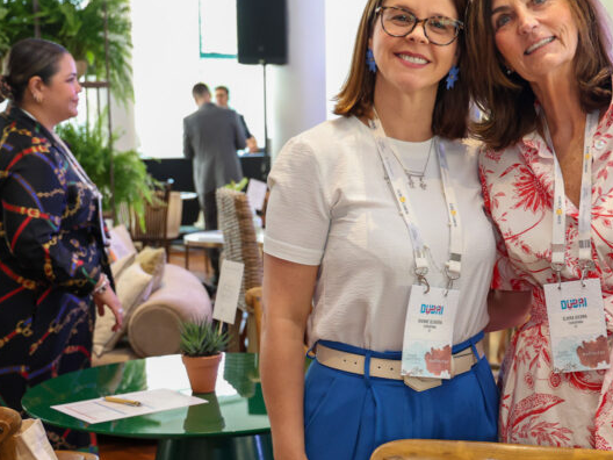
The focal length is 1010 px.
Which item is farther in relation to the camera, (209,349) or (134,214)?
(134,214)

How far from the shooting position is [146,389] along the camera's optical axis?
9.13 feet

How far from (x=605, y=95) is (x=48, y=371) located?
2.20m

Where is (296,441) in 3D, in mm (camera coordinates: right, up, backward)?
(-16, -347, -1650)

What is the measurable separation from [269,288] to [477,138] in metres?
0.47

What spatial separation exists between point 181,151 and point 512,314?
12423mm

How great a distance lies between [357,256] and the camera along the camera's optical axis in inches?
64.6

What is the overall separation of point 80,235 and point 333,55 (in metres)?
12.3

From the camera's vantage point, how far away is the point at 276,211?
1.67 metres

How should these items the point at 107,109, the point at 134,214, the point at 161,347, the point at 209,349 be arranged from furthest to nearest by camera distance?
the point at 134,214 → the point at 107,109 → the point at 161,347 → the point at 209,349

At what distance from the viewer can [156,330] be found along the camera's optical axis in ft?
16.5

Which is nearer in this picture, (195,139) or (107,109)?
(107,109)

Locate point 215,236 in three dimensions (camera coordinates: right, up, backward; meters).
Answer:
(-0.58, -0.04, -6.60)

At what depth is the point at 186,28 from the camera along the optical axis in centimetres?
1384

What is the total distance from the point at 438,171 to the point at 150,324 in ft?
11.3

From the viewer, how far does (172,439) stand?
253cm

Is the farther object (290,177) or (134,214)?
(134,214)

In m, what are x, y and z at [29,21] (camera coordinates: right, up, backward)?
(-1.66, 1.25, -6.39)

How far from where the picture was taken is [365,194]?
1.66 meters

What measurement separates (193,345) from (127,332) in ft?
8.18

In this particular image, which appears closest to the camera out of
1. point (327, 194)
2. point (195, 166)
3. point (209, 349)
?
point (327, 194)

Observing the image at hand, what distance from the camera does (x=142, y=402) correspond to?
103 inches

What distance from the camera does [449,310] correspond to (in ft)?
5.41
